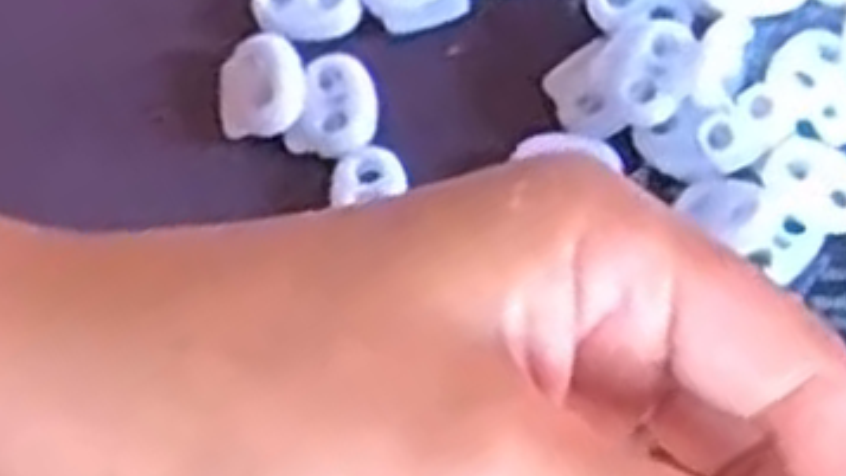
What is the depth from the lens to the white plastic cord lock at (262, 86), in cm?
32.3
